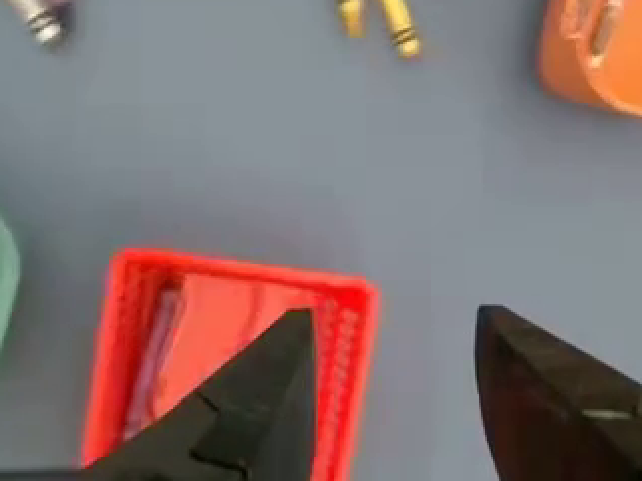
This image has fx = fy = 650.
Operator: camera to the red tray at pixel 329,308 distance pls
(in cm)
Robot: Roughly 32.1 cm.
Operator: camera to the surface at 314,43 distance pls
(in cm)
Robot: Roughly 32.4 cm.
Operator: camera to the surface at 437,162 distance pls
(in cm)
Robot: Roughly 34.5 cm.
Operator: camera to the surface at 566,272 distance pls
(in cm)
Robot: Roughly 37.0 cm.
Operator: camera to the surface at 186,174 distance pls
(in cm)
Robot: Roughly 31.8 cm.
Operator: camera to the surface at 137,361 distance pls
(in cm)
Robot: Roughly 32.1 cm.
